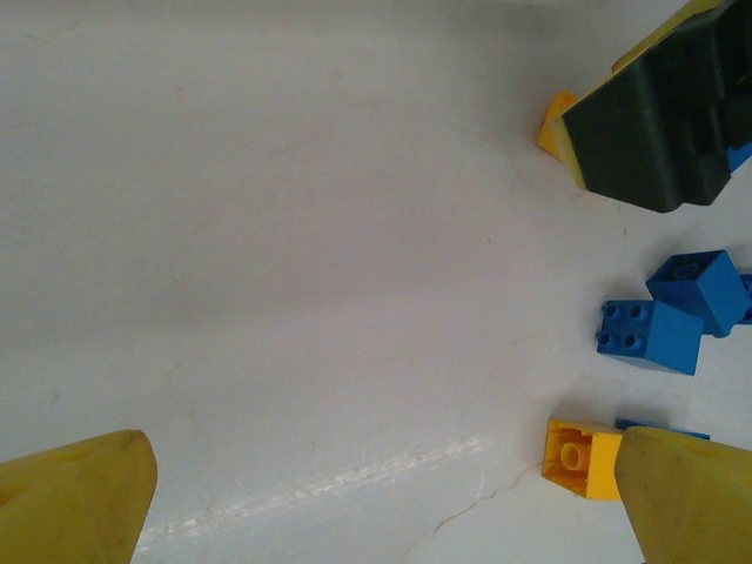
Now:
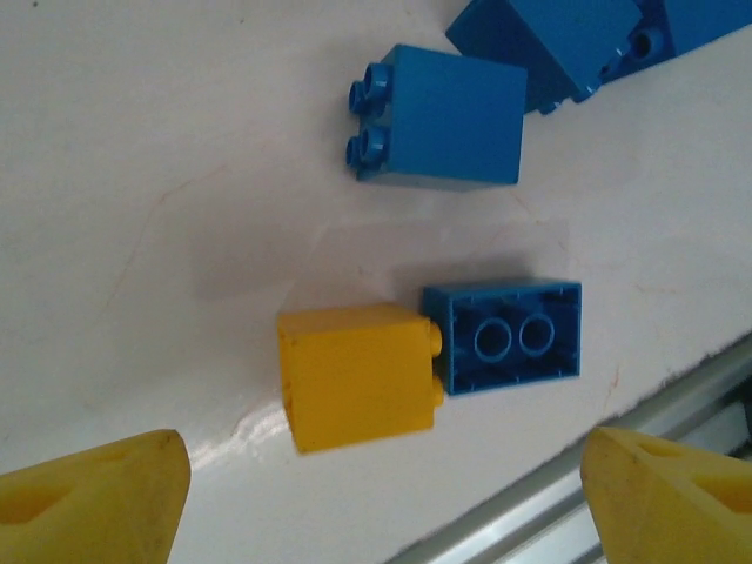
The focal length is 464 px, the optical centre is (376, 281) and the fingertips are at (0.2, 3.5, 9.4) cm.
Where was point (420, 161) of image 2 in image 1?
[657, 356]
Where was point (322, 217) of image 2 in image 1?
[578, 368]
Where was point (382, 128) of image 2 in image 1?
[641, 336]
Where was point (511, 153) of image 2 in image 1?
[693, 359]
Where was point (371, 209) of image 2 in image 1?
[600, 368]
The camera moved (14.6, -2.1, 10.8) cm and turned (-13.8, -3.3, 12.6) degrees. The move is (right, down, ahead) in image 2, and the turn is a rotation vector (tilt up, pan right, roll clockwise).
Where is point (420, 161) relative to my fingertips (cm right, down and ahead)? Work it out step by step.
In image 1: (657, 356)
Lens distortion: small
Corrected for the turn = (657, 356) rotated by (13.8, 3.3, -12.6) degrees = (694, 176)
Shift in x = 694 - 420 = 274 px
Pixels from centre = 694 - 376 = 318 px
Depth = (focal length · move right - pixels from centre · move ahead) / shift = (464 · 14.6 - 318 · 10.8) / 274 = (6774.4 - 3434.4) / 274 = 3340 / 274 = 12.2 cm
Right of the camera = (x - centre x) · depth / focal length = (420 - 376) · 12.2 / 464 = 1.2 cm
Down from the camera = (y - centre y) · depth / focal length = (161 - 281) · 12.2 / 464 = -3.2 cm
From the fingertips = (right, down, depth) - fingertips = (1.2, -3.2, 12.2) - (0.2, 3.5, 9.4) = (1.0, -6.7, 2.8) cm
Between the fingers? no
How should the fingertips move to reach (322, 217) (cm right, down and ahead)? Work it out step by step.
In image 1: (578, 368)
Lens distortion: small
Corrected for the turn = (578, 368) rotated by (13.8, 3.3, -12.6) degrees = (612, 207)
Shift in x = 612 - 322 = 290 px
Pixels from centre = 612 - 376 = 236 px
Depth = (focal length · move right - pixels from centre · move ahead) / shift = (464 · 14.6 - 236 · 10.8) / 290 = (6774.4 - 2548.8) / 290 = 4225.6 / 290 = 14.6 cm
Right of the camera = (x - centre x) · depth / focal length = (322 - 376) · 14.6 / 464 = -1.7 cm
Down from the camera = (y - centre y) · depth / focal length = (217 - 281) · 14.6 / 464 = -2.0 cm
From the fingertips = (right, down, depth) - fingertips = (-1.7, -2.0, 14.6) - (0.2, 3.5, 9.4) = (-1.9, -5.5, 5.2) cm
Between the fingers? no
